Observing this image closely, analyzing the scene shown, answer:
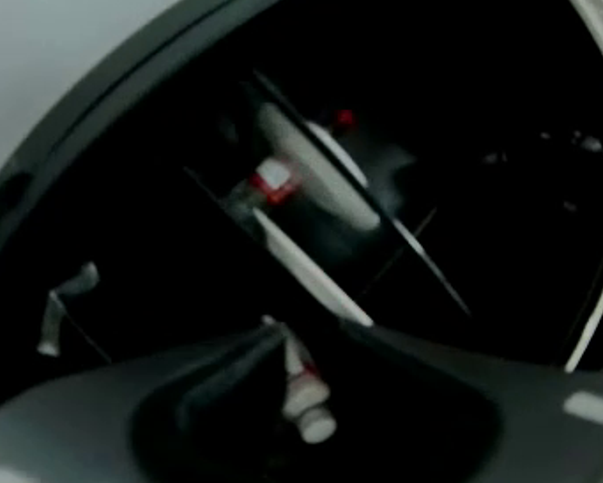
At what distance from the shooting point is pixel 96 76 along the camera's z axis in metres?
0.091

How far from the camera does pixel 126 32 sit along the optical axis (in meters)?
0.310

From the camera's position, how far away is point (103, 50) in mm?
305

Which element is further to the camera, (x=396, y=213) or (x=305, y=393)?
(x=396, y=213)

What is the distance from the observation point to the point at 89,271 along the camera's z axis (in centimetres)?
19.8

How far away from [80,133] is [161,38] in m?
0.057

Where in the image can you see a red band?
(308, 370)

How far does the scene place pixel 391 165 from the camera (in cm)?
44.5

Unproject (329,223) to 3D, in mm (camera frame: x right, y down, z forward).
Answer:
(46, -28, 432)

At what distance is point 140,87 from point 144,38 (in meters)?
0.026

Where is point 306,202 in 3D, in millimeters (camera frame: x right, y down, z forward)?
(8, -61, 415)

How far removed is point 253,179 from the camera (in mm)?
357

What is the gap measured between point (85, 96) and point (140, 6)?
1.273 feet

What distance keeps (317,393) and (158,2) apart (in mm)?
617

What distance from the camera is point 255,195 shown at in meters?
0.360

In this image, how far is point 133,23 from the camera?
30.5 centimetres
